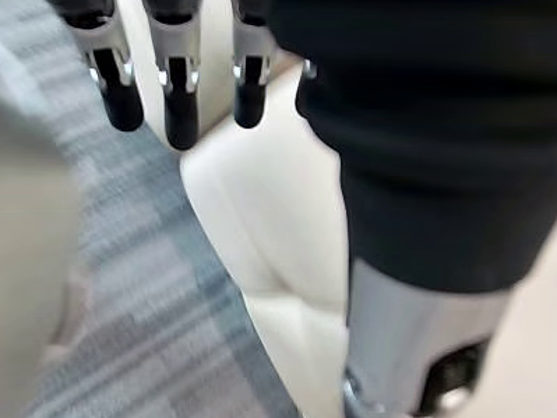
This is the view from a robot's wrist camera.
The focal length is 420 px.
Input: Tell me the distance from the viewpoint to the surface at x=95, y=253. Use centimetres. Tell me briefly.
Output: Roughly 58.5 centimeters.
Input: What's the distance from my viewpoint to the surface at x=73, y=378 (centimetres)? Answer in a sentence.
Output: The depth is 54.4 centimeters.
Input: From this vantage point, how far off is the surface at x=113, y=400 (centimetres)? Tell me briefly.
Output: Somewhere near 56.7 centimeters.
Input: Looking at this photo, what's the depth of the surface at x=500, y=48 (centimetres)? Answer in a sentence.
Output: The camera is 5.3 centimeters from the surface at x=500, y=48.
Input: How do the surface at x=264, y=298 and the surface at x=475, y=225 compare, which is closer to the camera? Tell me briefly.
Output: Should be the surface at x=475, y=225.
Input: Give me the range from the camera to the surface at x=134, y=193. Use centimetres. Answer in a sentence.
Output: The depth is 62.9 centimeters.
